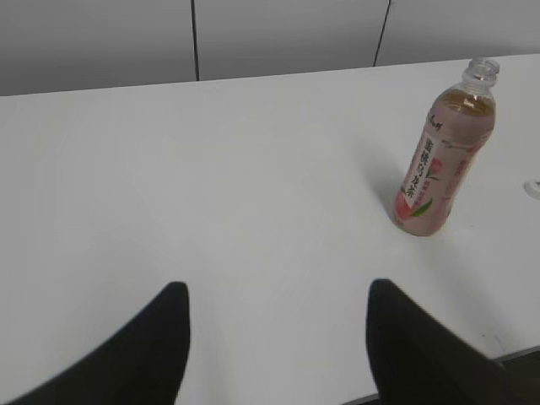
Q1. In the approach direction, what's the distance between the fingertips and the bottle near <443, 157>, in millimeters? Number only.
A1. 313

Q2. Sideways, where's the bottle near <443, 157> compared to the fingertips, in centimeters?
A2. 17.3 to the right

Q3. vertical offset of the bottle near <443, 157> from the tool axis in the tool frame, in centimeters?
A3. 4.8 down

